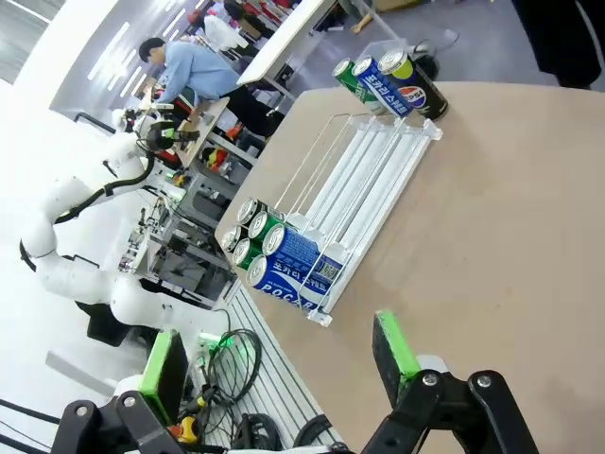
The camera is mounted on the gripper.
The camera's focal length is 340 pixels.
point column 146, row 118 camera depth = 1.0m
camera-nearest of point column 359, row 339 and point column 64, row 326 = Point column 359, row 339
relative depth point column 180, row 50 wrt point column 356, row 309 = 1.7m
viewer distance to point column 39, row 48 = 2.7m
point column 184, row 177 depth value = 2.7m
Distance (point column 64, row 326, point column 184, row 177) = 1.7m
